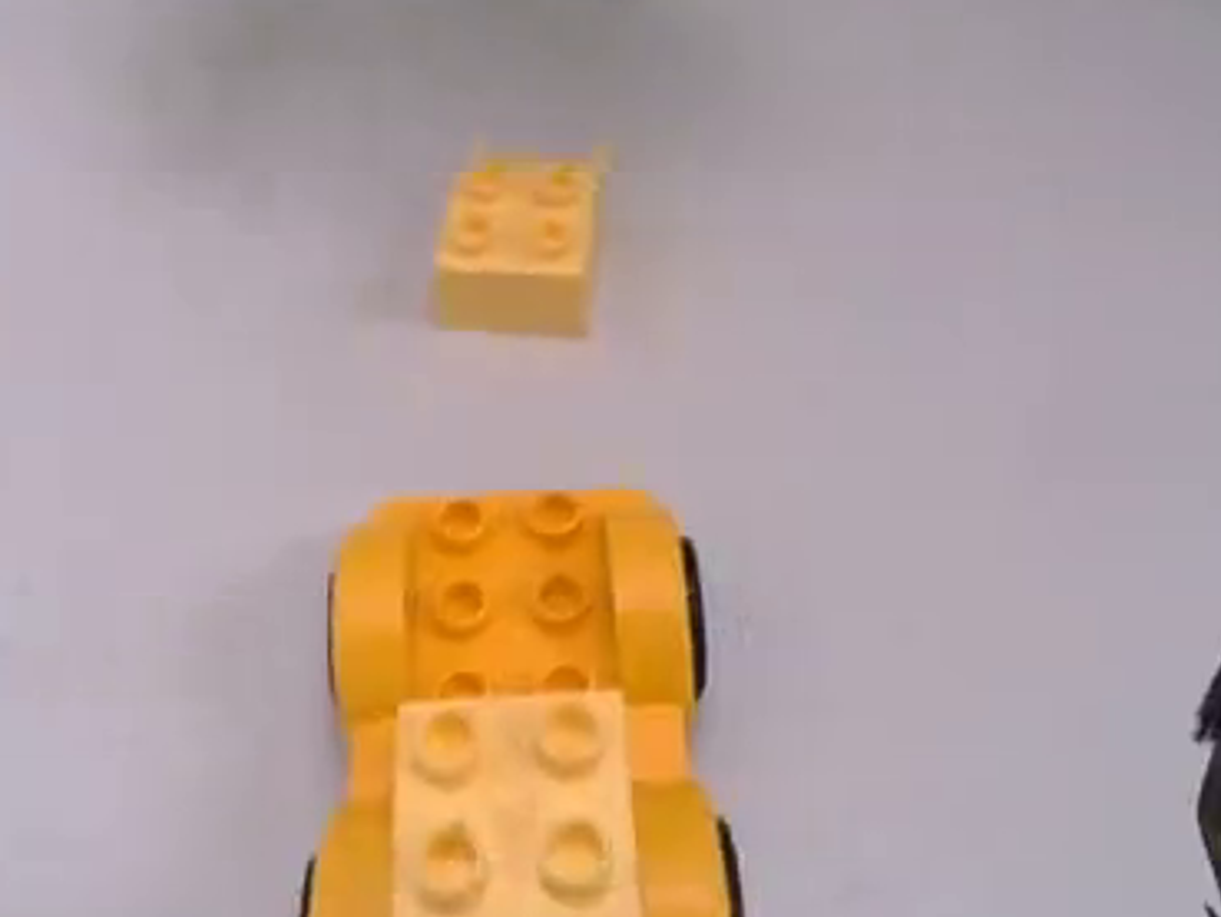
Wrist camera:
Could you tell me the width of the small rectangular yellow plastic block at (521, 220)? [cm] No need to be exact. roughly 3 cm
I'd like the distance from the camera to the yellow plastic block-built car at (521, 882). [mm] 165 mm or so.
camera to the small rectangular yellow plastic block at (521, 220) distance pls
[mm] Estimated at 279 mm.
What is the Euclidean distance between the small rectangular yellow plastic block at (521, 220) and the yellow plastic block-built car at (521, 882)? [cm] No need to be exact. approx 15 cm
